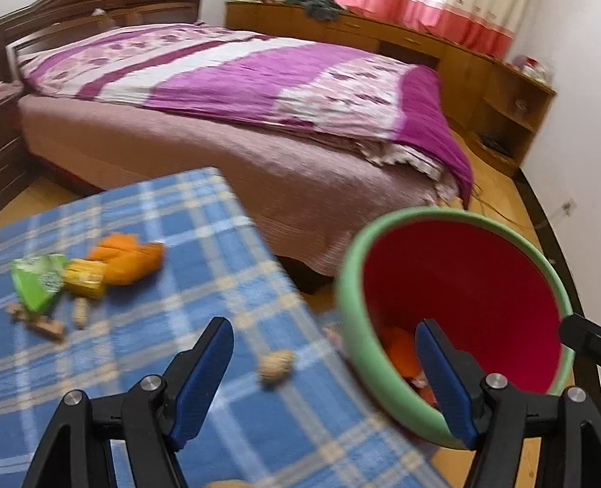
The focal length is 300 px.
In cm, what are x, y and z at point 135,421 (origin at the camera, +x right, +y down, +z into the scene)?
(-4.3, 4.5, 5.8)

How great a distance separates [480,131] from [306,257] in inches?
89.35

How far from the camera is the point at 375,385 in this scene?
17.1 cm

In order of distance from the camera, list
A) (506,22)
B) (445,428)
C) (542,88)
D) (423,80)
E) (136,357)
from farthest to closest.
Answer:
(506,22) > (542,88) > (423,80) > (136,357) > (445,428)

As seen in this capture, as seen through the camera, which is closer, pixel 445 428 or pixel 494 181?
pixel 445 428

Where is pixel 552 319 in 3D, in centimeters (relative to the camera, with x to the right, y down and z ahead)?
(25.9, 8.0, 22.1)

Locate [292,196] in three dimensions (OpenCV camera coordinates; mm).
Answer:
(-17, -104, 650)

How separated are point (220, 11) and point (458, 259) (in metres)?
3.44

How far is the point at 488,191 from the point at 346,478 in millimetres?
1960

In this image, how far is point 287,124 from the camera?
2.110 feet

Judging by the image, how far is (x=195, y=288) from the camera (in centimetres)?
23.3

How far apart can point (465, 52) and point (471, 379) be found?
287.5cm

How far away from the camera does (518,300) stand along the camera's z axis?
27.8 centimetres

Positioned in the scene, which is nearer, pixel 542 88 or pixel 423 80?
pixel 423 80

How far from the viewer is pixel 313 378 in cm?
19.1

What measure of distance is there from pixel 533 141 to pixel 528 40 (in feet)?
4.36

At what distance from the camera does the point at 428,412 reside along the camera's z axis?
15.3cm

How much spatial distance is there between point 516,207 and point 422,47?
5.587 feet

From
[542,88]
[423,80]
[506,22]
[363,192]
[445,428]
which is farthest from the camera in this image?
[506,22]

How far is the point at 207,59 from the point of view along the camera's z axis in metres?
1.09

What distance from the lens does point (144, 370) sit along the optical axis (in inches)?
6.91

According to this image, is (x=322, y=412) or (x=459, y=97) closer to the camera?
(x=322, y=412)

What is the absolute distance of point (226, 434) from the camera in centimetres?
15.5
